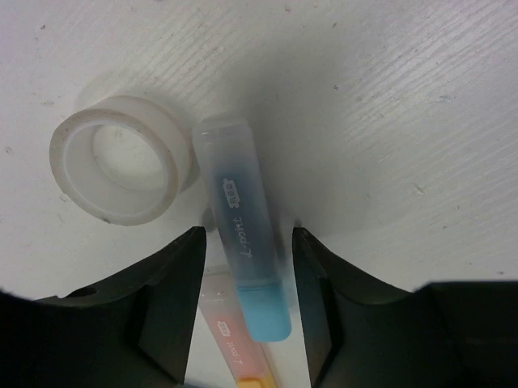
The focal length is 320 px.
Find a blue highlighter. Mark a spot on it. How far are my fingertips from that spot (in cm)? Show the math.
Where the fingertips would meet: pixel (248, 232), depth ≈ 14.9 cm
Blue highlighter: pixel (223, 143), depth ≈ 11.9 cm
Forward = object depth - fingertip depth = 11.9 - 14.9 = -3.0 cm
Right of the fingertips ≈ -0.8 cm
Down from the fingertips ≈ -3.7 cm
Distance = √(forward² + right² + down²) = √((-3.0)² + (-0.8)² + (-3.7)²) = 4.8 cm
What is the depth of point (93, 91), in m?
0.124
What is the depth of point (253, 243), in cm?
13.6
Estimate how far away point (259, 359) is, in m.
0.188
